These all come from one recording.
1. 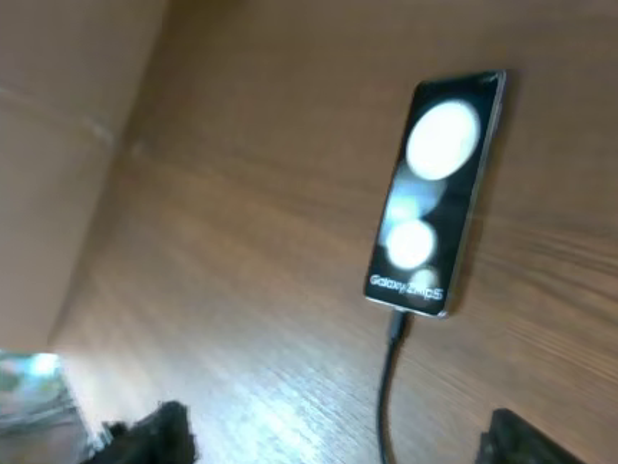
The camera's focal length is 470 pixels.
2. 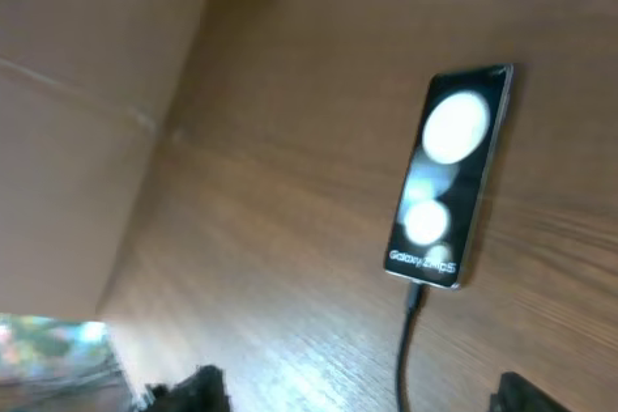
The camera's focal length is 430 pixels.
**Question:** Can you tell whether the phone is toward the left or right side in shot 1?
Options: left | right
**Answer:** right

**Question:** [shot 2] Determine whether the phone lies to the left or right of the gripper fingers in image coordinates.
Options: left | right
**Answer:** right

